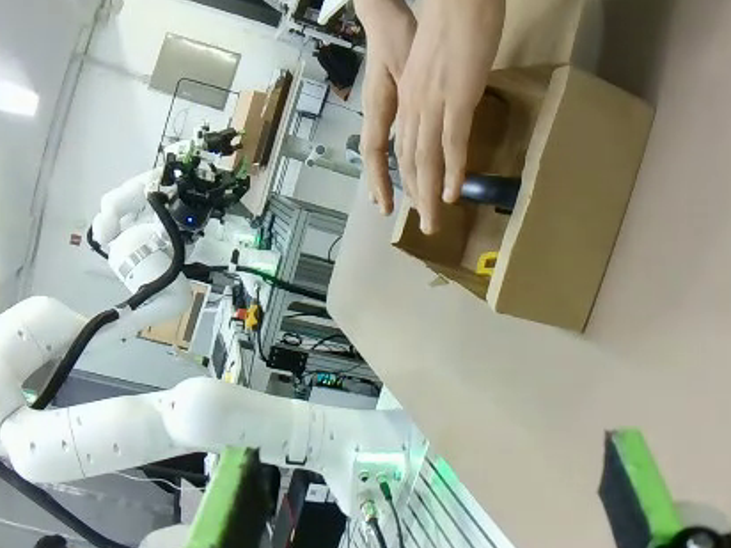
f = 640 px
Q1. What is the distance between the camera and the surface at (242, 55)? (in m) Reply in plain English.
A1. It's roughly 6.03 m from the lens.

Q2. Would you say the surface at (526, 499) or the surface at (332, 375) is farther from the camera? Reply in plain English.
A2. That would be the surface at (332, 375).

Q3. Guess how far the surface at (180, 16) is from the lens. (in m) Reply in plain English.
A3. Looks like 5.82 m.

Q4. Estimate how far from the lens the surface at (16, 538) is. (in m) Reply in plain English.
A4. The surface at (16, 538) sits about 3.22 m away.

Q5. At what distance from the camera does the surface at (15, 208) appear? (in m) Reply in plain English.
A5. 4.87 m from the camera.

